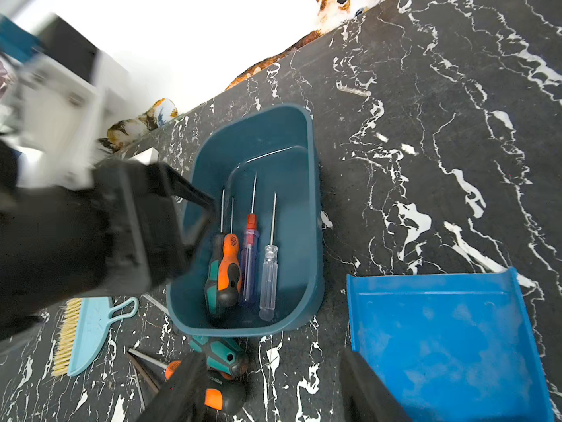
Q: In this picture, how far from the camera is the blue dustpan seen at x=448, y=350?
[A] 21 cm
[B] 39 cm
A: [A] 21 cm
Q: Depth reading at the pale blue brush seen at x=85, y=333?
[A] 112 cm
[B] 40 cm
[C] 67 cm
[D] 24 cm
A: [B] 40 cm
Q: ok so the point at x=401, y=141 and the point at x=312, y=314, which one is further away from the camera in this shot
[A] the point at x=312, y=314
[B] the point at x=401, y=141
A: [B] the point at x=401, y=141
Q: What's the camera's distance to the point at x=194, y=368?
[A] 13 cm
[B] 8 cm
A: [B] 8 cm
